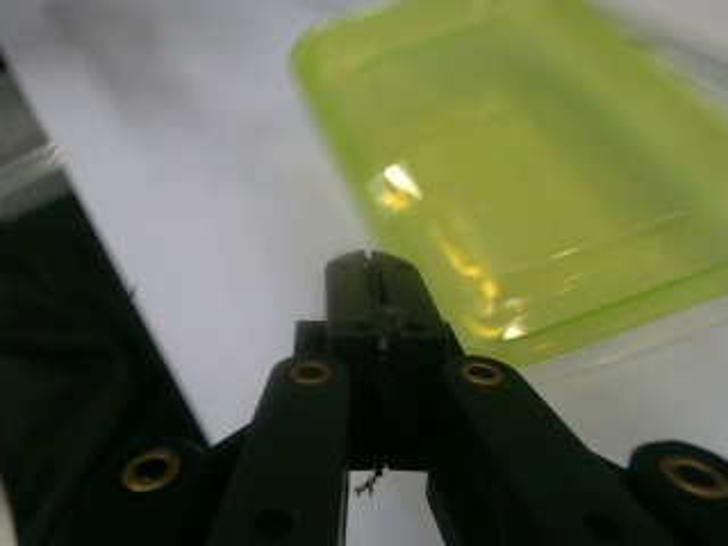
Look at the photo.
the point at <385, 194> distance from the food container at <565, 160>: 8 centimetres
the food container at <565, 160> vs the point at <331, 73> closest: the food container at <565, 160>
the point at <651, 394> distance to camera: 16 centimetres
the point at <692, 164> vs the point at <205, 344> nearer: the point at <205, 344>
